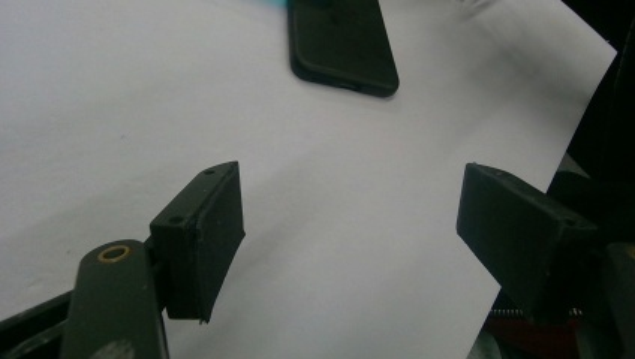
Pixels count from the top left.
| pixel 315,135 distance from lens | 19cm |
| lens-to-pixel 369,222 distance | 18cm |
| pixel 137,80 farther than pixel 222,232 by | 8cm |
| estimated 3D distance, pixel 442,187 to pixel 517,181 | 13cm |
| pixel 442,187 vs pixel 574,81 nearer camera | pixel 442,187 |
